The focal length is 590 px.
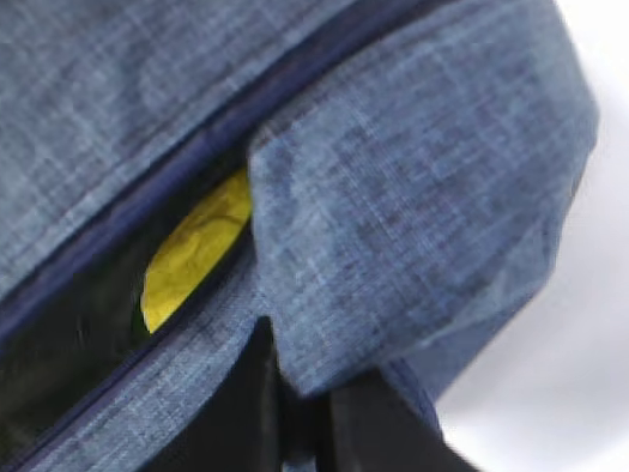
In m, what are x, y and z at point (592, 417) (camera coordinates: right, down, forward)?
(0.116, 0.076, 0.249)

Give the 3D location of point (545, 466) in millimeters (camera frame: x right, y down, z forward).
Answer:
(100, 99, 258)

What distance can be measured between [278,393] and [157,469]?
0.083 ft

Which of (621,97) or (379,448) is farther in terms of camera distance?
(621,97)

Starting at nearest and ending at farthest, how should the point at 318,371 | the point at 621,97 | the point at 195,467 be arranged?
the point at 195,467, the point at 318,371, the point at 621,97

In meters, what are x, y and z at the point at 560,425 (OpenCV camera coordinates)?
(0.105, 0.081, 0.256)

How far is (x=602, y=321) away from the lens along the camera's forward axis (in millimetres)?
248

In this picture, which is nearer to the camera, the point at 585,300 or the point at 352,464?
the point at 352,464

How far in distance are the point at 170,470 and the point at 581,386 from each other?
0.744 ft

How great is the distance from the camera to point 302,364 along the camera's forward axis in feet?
0.32

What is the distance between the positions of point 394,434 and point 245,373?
2.7cm

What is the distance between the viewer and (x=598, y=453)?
24.8 centimetres

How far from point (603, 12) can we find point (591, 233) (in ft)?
0.30

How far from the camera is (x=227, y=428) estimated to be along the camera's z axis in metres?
0.08

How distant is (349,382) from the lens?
0.09m

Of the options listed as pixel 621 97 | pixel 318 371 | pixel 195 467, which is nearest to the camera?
pixel 195 467

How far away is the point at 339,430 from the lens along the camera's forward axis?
0.260 ft

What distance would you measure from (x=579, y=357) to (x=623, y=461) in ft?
0.14

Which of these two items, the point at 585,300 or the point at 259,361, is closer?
the point at 259,361

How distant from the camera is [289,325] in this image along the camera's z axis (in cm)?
9.8

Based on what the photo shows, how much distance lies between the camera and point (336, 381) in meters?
0.09

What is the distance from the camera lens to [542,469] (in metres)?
0.26

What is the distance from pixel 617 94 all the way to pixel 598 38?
0.082 feet
